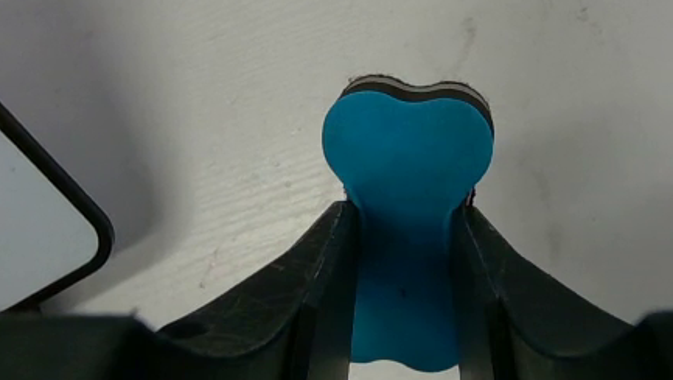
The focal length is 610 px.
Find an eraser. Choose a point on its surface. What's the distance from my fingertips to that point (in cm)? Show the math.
Where the fingertips would meet: at (393, 207), depth ~ 14.9 cm
Eraser: at (406, 172), depth ~ 13.7 cm
Ahead = object depth - fingertip depth = 13.7 - 14.9 = -1.2 cm
Right of the fingertips ~ 0.3 cm
Down from the fingertips ~ -0.9 cm
Straight-line distance = sqrt(ahead**2 + right**2 + down**2) = sqrt((-1.2)**2 + 0.3**2 + (-0.9)**2) = 1.5 cm
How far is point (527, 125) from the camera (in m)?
0.273
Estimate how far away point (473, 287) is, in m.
0.091
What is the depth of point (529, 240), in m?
0.267
